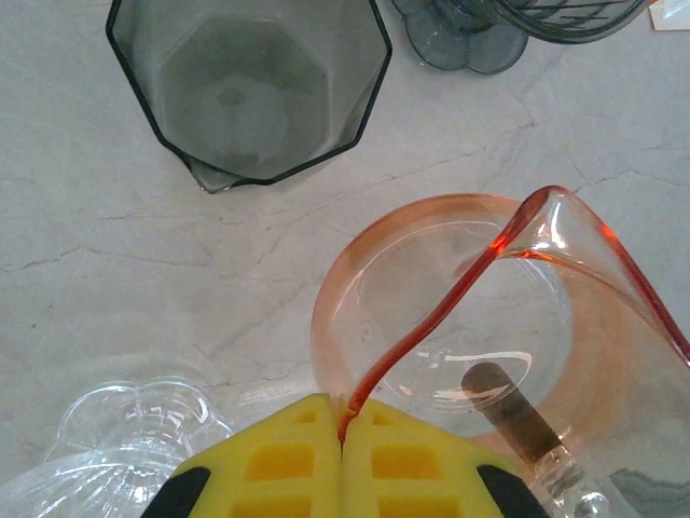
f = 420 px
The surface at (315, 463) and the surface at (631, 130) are thirty-one centimetres apart.
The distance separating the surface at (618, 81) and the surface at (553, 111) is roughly five centimetres.
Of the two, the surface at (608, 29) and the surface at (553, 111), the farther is the surface at (553, 111).
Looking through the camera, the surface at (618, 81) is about twenty-seven centimetres away.
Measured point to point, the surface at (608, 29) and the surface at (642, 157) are fifteen centimetres apart.
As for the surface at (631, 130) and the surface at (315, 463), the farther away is the surface at (631, 130).
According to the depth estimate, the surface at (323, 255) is twenty-four centimetres from the camera.
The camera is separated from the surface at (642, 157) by twenty-eight centimetres.
